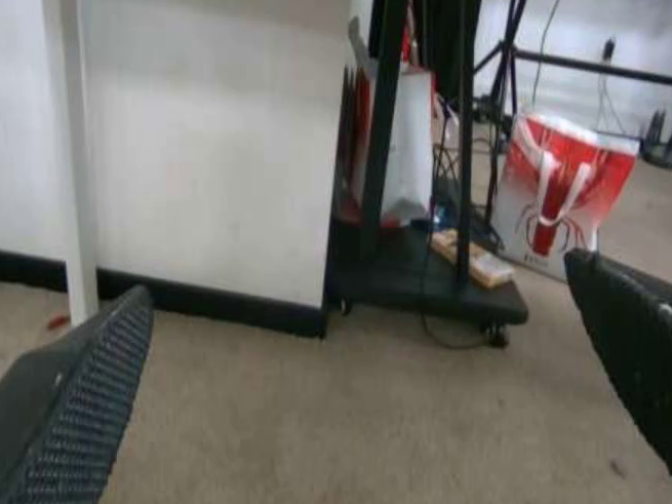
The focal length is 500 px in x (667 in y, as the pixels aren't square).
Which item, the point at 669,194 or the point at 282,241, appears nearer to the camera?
the point at 282,241

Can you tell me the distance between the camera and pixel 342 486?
70.3 cm

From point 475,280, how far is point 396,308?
172 mm

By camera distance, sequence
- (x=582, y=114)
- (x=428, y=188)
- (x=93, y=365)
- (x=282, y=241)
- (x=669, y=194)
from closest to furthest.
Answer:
(x=93, y=365), (x=282, y=241), (x=428, y=188), (x=669, y=194), (x=582, y=114)

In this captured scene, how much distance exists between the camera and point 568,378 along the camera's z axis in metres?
1.007

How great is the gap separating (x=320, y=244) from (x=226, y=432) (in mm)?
304

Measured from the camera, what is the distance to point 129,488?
2.106 feet

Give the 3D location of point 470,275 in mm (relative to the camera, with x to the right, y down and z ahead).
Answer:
(288, 39, 1085)

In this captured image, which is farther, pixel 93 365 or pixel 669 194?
pixel 669 194

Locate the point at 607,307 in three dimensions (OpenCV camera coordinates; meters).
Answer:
(0.055, 0.008, 0.104)

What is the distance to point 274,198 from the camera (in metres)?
0.886

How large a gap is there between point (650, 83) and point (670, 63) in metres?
0.194

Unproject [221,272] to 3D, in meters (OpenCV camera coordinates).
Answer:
(-0.215, 0.030, 0.932)

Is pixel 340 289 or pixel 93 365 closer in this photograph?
pixel 93 365

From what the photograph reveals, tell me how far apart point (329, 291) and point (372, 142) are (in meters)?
0.236

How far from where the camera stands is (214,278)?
0.935 meters

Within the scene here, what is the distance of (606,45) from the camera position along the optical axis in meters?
2.789

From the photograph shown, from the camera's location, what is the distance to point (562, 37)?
2797mm

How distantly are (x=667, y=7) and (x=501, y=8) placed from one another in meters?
0.920

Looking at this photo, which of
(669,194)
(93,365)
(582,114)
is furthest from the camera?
(582,114)

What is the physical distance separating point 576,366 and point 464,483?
43.3 centimetres

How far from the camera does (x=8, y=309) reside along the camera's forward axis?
2.885 feet

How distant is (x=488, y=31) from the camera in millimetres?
2727
